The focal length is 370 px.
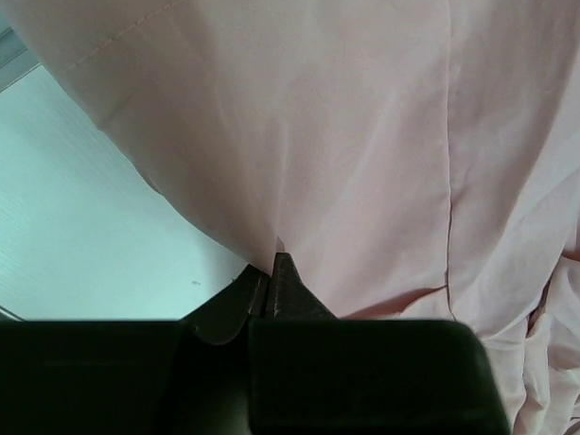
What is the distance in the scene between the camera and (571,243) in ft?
0.896

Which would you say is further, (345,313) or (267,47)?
(345,313)

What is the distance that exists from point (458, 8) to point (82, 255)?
0.254 m

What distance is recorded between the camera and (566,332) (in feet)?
1.082

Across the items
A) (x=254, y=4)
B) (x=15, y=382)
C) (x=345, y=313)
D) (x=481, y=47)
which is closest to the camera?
(x=15, y=382)

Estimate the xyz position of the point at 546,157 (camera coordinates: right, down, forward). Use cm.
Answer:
(15.1, -3.5, 21.8)

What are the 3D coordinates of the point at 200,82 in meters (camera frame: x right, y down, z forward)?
(-0.040, -0.061, 0.167)

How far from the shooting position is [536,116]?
0.208 meters

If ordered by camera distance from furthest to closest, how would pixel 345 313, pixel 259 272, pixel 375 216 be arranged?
pixel 345 313 → pixel 375 216 → pixel 259 272

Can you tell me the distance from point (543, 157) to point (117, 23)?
0.767ft

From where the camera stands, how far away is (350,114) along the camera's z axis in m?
0.193

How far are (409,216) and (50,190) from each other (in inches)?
8.53

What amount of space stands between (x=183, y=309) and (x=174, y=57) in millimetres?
184

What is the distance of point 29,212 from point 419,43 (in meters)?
0.233

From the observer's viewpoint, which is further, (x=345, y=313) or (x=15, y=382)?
(x=345, y=313)

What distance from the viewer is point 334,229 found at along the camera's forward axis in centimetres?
23.2

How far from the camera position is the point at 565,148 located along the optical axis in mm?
217

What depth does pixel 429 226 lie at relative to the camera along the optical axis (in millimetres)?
250

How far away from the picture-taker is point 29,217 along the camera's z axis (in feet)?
0.709

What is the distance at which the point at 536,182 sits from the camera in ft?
0.749

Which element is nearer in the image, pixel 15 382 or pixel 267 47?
pixel 15 382

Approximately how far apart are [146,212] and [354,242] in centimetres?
13.2

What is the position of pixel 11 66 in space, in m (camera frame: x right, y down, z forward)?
(-0.126, -0.069, 0.166)
